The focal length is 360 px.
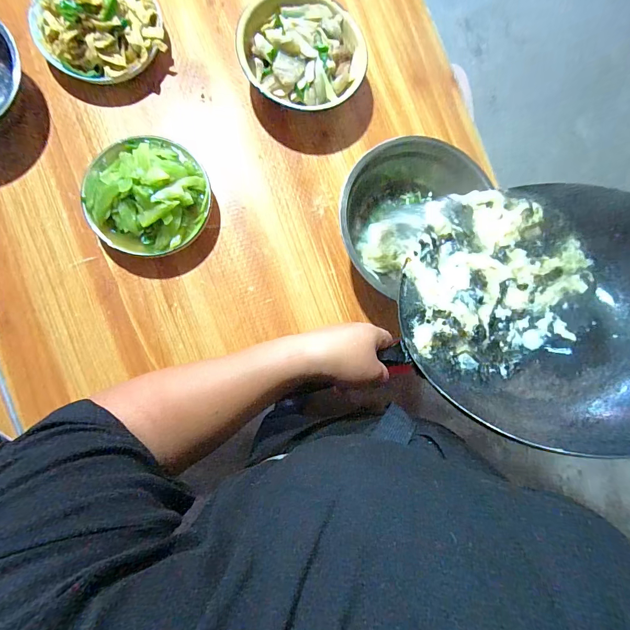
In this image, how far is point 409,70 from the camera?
0.647m

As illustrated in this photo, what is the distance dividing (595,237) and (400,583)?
18.74 inches

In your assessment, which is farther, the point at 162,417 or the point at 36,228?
the point at 36,228

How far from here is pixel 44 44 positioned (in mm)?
544

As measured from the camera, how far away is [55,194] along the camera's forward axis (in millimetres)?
543

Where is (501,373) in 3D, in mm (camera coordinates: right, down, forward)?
(235, 75, 442)

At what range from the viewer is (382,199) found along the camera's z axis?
595mm

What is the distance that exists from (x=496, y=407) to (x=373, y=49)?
2.059 feet

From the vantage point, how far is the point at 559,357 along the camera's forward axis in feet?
1.455

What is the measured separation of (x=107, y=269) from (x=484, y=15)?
69.62 inches

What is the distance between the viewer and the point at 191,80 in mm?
587

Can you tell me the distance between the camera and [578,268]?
0.473 meters

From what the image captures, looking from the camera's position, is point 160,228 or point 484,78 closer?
point 160,228

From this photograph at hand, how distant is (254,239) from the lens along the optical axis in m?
0.563

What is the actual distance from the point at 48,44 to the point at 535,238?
747 mm

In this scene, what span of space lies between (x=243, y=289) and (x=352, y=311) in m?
0.176

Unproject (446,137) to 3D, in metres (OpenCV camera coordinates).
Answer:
(0.234, -0.314, 0.640)

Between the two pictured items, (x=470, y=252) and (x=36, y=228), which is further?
(x=36, y=228)

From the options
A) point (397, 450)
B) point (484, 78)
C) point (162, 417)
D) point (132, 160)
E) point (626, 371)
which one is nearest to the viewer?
point (162, 417)

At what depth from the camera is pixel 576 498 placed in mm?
1306

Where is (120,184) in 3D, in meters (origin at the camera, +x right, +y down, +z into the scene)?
(-0.256, -0.171, 0.481)

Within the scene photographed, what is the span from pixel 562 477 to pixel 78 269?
5.406ft

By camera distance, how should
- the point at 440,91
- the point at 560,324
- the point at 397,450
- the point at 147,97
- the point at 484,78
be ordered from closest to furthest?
the point at 397,450
the point at 560,324
the point at 147,97
the point at 440,91
the point at 484,78
